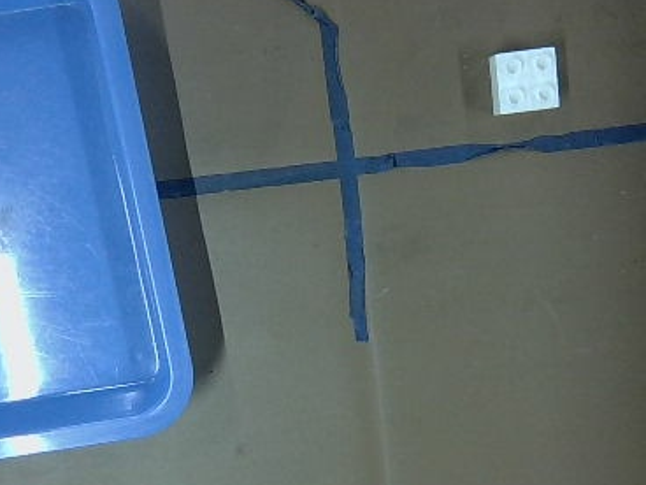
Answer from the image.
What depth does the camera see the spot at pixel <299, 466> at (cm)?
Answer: 49.0 cm
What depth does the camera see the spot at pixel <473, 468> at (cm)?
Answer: 48.9 cm
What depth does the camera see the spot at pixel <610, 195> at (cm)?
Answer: 46.1 cm
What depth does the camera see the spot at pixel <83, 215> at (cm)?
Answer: 46.6 cm
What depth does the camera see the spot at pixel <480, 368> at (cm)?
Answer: 47.8 cm
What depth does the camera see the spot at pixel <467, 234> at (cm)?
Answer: 46.6 cm
